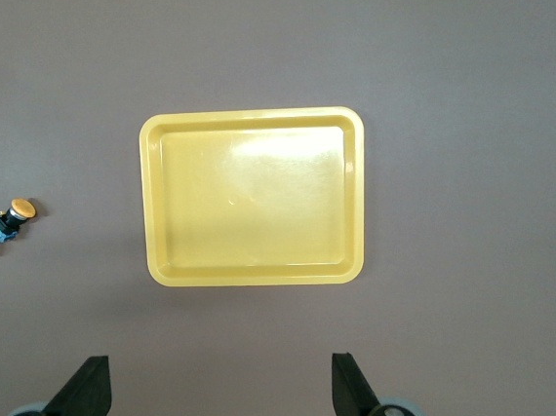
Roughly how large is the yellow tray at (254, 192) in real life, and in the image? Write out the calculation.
Physical span ≈ 33.2 cm
Opposite edges: (143, 200), (363, 194)
Apparent span = √((363 - 143)² + (200 - 194)²) = 220 px
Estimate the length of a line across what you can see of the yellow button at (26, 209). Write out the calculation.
Physical span ≈ 3.9 cm
Opposite edges: (13, 200), (34, 215)
Apparent span = √((34 - 13)² + (215 - 200)²) = 26 px
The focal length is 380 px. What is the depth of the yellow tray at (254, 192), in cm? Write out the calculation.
Distance = focal length × physical span / apparent span = 380 × 33.2 / 220 = 57.3 cm
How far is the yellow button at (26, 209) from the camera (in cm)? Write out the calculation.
Distance = focal length × physical span / apparent span = 380 × 3.9 / 26 = 57.0 cm
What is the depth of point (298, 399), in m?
0.631
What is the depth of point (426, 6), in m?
0.540
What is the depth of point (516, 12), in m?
0.534
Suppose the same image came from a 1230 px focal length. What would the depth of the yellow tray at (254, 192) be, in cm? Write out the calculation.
Distance = focal length × physical span / apparent span = 1230 × 33.2 / 220 = 185.6 cm
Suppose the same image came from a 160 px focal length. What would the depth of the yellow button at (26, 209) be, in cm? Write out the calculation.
Distance = focal length × physical span / apparent span = 160 × 3.9 / 26 = 24.0 cm
